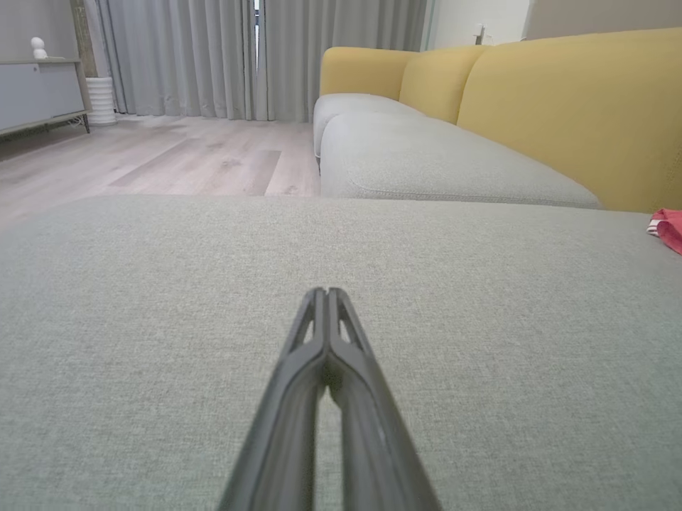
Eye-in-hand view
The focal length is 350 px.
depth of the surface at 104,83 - 261 centimeters
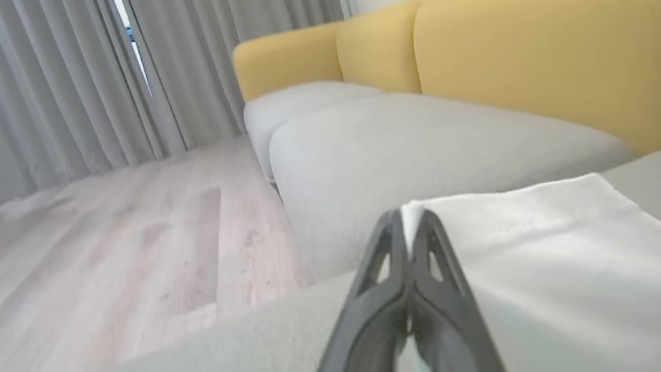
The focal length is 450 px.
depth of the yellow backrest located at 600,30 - 75 centimeters
